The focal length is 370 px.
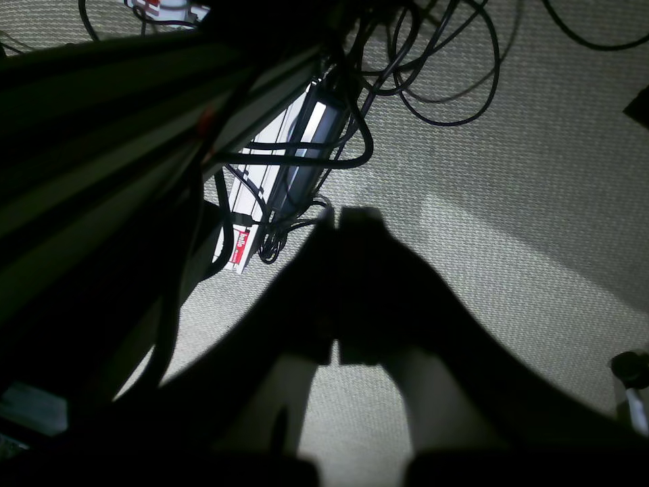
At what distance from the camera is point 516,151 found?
1.838 feet

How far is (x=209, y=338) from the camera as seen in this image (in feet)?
2.97

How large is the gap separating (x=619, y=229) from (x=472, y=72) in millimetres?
378

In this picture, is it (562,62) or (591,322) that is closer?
(562,62)

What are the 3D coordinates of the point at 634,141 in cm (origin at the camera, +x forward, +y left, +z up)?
(51.9, -46.8, 15.5)

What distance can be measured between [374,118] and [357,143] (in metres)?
0.05

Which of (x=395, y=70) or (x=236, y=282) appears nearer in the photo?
(x=395, y=70)

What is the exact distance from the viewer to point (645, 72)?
1.541ft

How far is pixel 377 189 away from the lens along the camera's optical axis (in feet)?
2.10

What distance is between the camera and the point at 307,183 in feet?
1.97

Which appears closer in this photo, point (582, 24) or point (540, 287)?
point (582, 24)

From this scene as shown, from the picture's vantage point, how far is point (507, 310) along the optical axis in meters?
0.73

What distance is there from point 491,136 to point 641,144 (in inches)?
8.79

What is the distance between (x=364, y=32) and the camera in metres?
0.51

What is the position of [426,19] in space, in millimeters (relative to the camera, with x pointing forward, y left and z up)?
(491, -139, 304)

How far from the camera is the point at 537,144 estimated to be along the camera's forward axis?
54.8 cm

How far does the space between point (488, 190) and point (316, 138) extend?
29.8cm
